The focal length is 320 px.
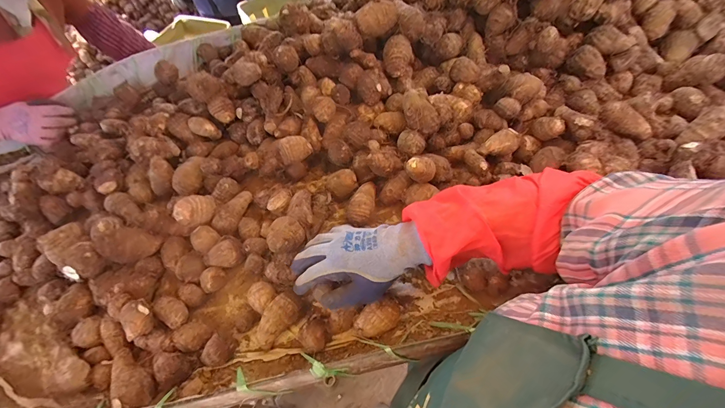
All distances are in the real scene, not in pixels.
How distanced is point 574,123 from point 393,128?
0.960 feet

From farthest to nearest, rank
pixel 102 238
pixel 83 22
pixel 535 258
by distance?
pixel 83 22 > pixel 102 238 > pixel 535 258

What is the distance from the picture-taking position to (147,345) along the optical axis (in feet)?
1.405

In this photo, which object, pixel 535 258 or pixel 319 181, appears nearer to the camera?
pixel 535 258

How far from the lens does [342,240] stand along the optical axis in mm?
371

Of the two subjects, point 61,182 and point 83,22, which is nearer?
point 61,182

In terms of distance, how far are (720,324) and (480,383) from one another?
0.135m

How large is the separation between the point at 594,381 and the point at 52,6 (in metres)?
1.170

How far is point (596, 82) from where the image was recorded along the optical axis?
1.956 feet

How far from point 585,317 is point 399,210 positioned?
0.341 meters

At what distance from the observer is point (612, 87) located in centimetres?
59.5

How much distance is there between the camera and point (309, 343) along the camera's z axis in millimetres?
401

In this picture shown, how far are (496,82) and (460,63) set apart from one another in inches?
2.83

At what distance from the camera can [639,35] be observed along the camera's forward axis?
23.48 inches

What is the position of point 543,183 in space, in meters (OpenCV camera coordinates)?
(0.200, -0.022, 0.352)

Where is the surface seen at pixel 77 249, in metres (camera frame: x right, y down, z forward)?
(-0.409, 0.066, 0.456)

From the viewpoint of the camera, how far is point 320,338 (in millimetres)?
402

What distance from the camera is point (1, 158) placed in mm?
712

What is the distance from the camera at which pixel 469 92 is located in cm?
56.7

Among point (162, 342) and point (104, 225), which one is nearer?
point (162, 342)

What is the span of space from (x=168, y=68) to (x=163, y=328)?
0.562 meters

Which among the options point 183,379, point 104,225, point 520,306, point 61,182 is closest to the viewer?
point 520,306

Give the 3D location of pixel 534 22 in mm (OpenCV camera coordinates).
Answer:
(314, -331, 579)
